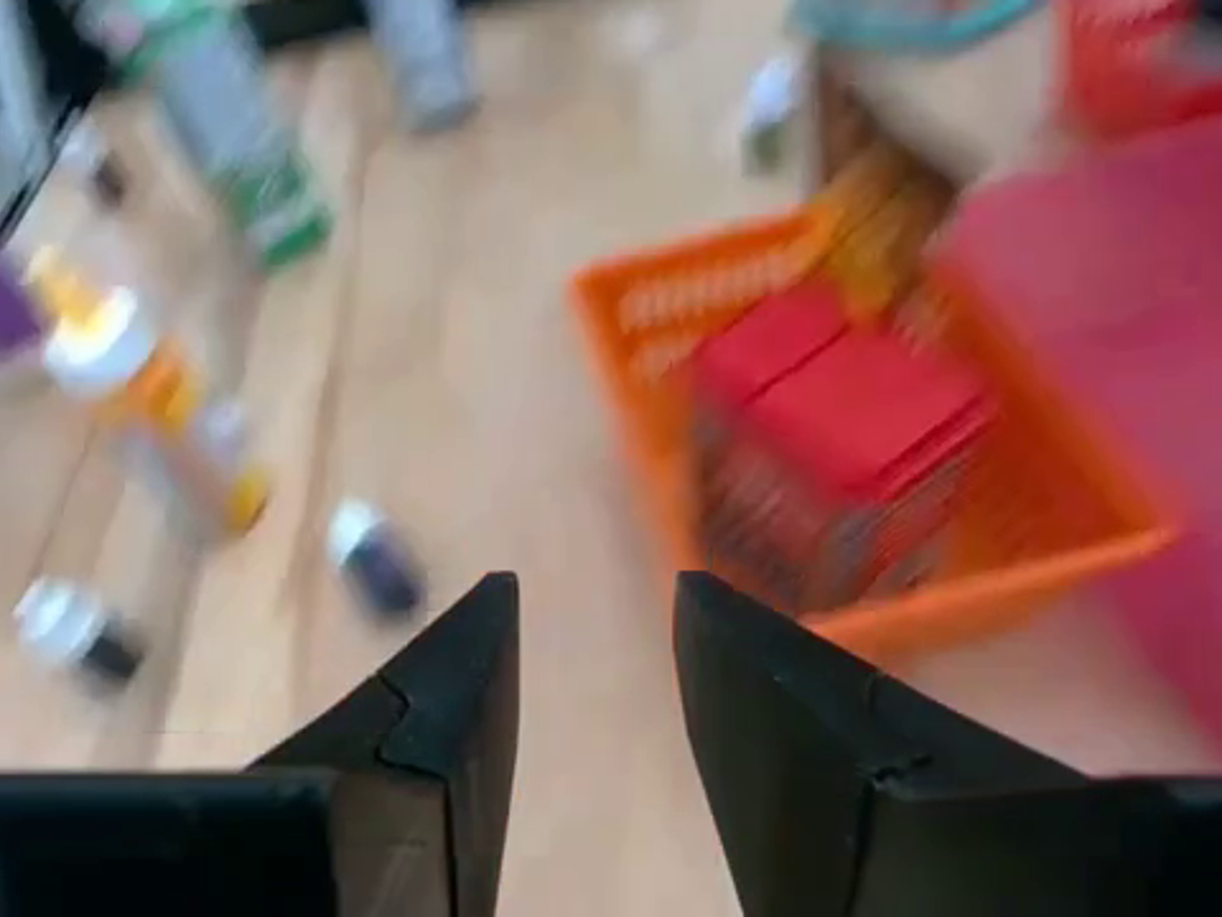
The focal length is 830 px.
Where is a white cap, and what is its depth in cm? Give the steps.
Position in the image: (59, 610)
Edges: (23, 596), (92, 643)
Apparent span = √((92 − 23)² + (643 − 596)²) = 83 px
True span ≈ 2.6 cm
Distance = focal length × true span ÷ apparent span = 830 × 2.6 ÷ 83 = 26.0 cm
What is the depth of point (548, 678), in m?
0.25
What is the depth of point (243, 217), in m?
0.40
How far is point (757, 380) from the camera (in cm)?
20.3
